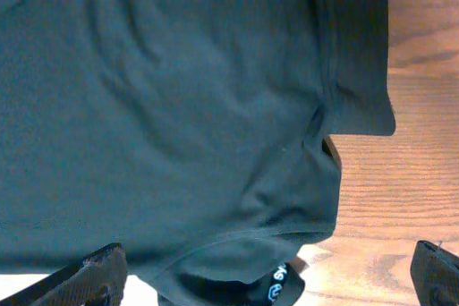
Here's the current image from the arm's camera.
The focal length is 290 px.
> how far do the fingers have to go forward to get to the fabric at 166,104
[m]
0.190 m
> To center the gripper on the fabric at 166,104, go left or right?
Left
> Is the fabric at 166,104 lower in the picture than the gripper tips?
No
